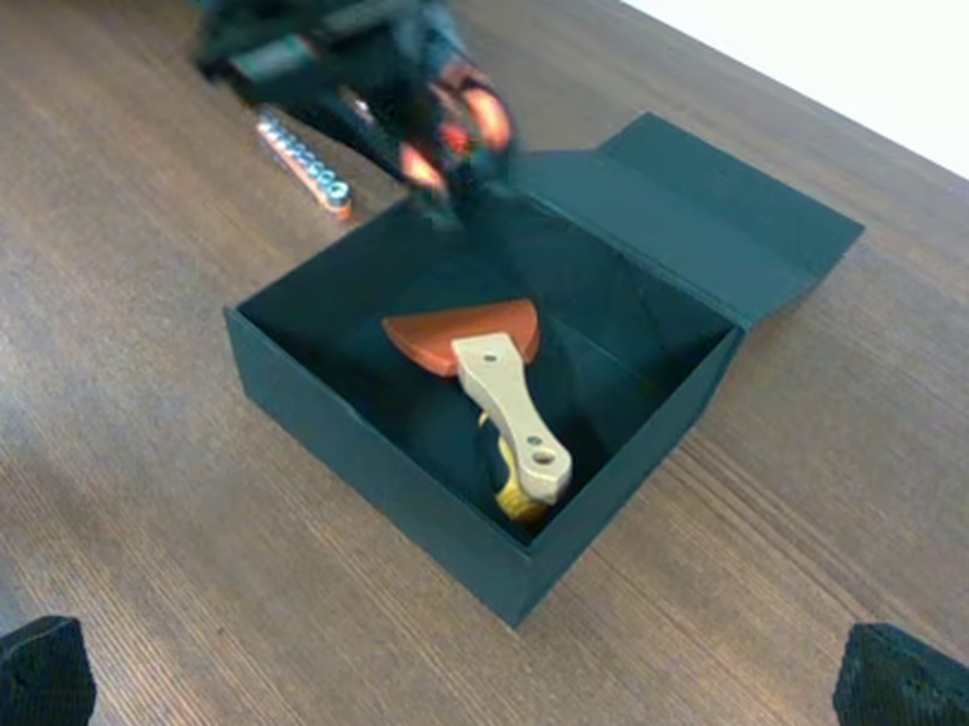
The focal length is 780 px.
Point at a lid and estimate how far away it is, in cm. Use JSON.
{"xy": [717, 201], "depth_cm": 59.4}
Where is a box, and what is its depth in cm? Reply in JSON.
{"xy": [652, 240], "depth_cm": 46.8}
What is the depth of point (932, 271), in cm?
56.3
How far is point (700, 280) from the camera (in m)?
0.433
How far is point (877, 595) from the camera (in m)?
0.405
